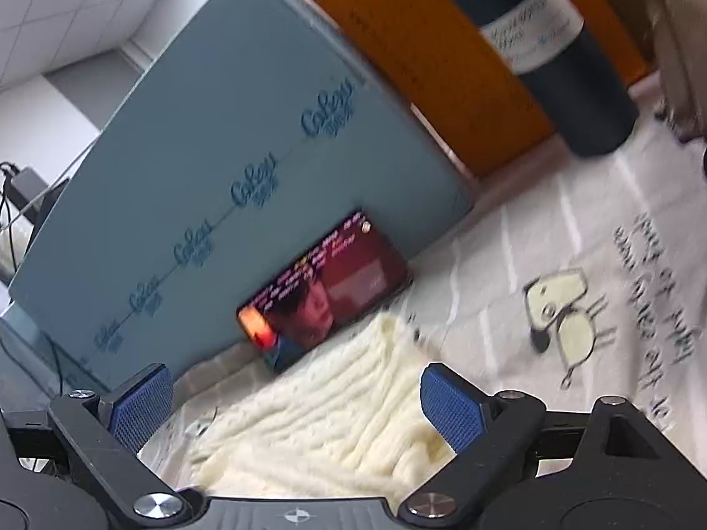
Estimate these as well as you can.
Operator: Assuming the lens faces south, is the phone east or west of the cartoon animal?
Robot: East.
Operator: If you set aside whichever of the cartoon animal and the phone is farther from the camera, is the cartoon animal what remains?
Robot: Yes.
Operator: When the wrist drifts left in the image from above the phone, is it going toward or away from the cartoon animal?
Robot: Away from.
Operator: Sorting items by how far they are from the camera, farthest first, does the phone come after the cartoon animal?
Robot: No.
